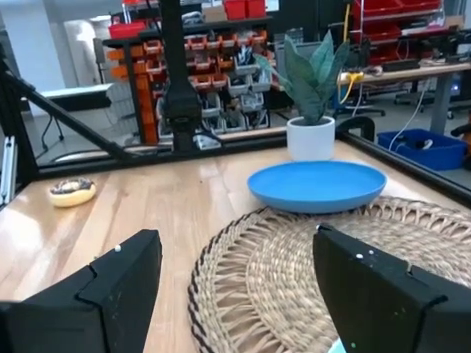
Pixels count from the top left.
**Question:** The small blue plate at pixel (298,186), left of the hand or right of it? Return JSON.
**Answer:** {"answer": "right"}

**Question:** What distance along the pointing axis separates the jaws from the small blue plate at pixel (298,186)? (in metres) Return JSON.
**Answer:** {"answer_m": 0.393}

